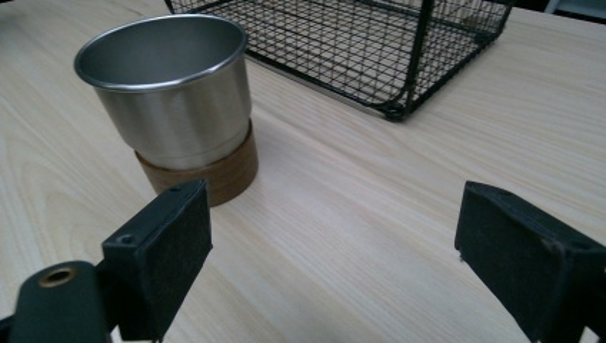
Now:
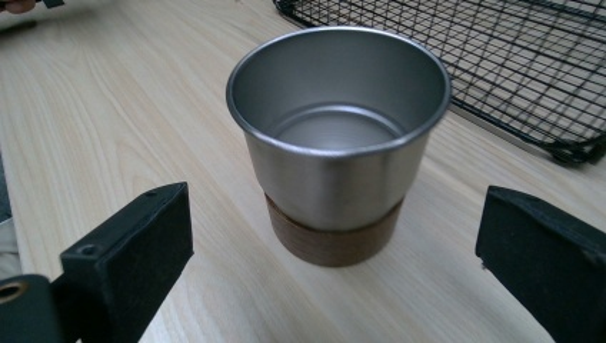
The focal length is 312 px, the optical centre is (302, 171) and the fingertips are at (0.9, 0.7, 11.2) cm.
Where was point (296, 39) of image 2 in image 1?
[139, 27]
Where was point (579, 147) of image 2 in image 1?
[394, 104]
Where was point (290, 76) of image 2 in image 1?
[142, 58]
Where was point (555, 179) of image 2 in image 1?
[384, 131]
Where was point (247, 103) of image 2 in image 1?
[103, 76]
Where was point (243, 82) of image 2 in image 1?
[95, 59]
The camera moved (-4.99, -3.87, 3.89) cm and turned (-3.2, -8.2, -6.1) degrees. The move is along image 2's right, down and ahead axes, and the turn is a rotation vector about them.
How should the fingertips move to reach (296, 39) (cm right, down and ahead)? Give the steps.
Match in image 1: (139, 27)
Lens distortion: small
Corrected for the turn = (139, 27) rotated by (3.2, 8.2, 6.1) degrees = (205, 1)
Shift in x = 205 − 296 = -91 px
Pixels from centre = 205 − 302 = -97 px
Depth = (focal length × move right − pixels from centre × move ahead) / shift = (312 × (-4.99) − (-97) × 3.89) / (-91) = (-1556.88 − (-377.33)) / (-91) = -1179.55 / (-91) = 13.0 cm
Right of the camera = (x − centre x) × depth / focal length = (296 − 302) × 13.0 / 312 = -0.2 cm
Down from the camera = (y − centre y) × depth / focal length = (39 − 171) × 13.0 / 312 = -5.5 cm
Offset = (right, down, depth) − fingertips = (-0.2, -5.5, 13.0) − (0.9, 0.7, 11.2) = (-1.1, -6.2, 1.8) cm
Between the fingers? no
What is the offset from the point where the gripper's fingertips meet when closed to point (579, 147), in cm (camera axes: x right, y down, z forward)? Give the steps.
Match in image 1: (394, 104)
Lens distortion: small
Corrected for the turn = (394, 104) rotated by (3.2, 8.2, 6.1) degrees = (455, 95)
Shift in x = 455 − 579 = -124 px
Pixels from centre = 455 − 302 = 153 px
Depth = (focal length × move right − pixels from centre × move ahead) / shift = (312 × (-4.99) − 153 × 3.89) / (-124) = (-1556.88 − 595.17) / (-124) = -2152.05 / (-124) = 17.4 cm
Right of the camera ≈ 15.6 cm
Down from the camera ≈ -1.3 cm
Offset = (right, down, depth) − fingertips = (15.6, -1.3, 17.4) − (0.9, 0.7, 11.2) = (14.7, -2.0, 6.2) cm
Between the fingers? no
